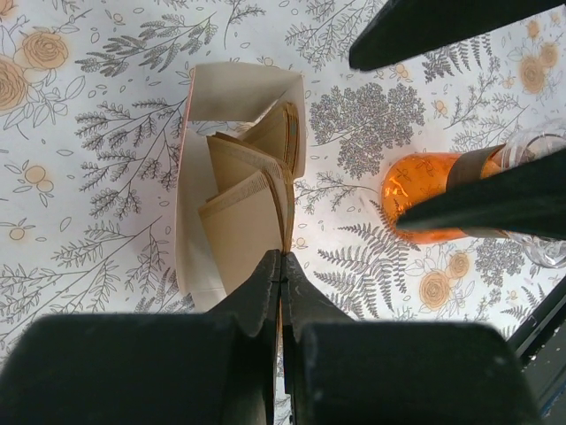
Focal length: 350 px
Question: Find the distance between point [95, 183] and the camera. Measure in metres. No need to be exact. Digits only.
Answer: 0.25

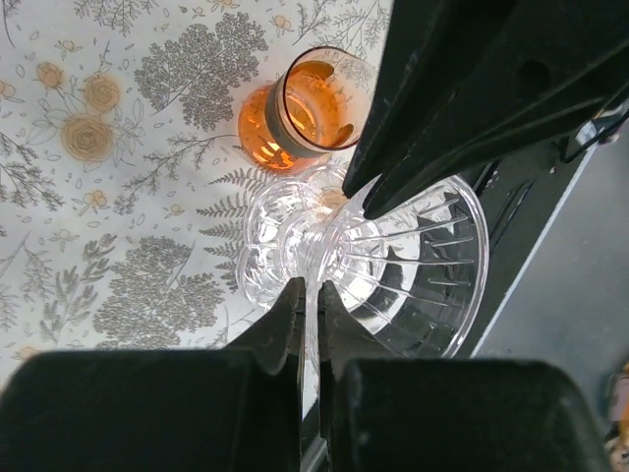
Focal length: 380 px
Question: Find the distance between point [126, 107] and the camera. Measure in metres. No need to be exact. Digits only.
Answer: 0.34

